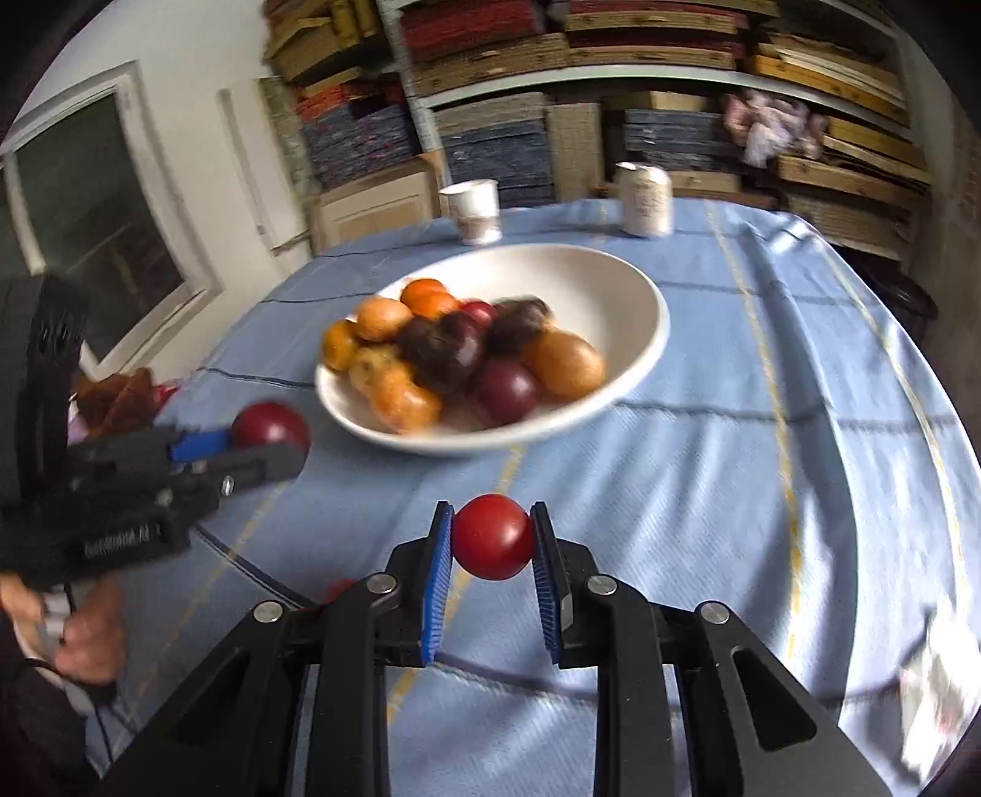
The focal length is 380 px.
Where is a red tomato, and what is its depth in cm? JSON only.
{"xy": [492, 541], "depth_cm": 10.6}
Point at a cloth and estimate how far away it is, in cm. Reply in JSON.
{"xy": [771, 474], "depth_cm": 15.9}
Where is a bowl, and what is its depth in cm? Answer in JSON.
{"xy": [598, 297], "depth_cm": 28.8}
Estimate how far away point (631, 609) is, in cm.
6.5
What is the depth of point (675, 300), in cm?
28.9
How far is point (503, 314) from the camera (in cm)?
20.4
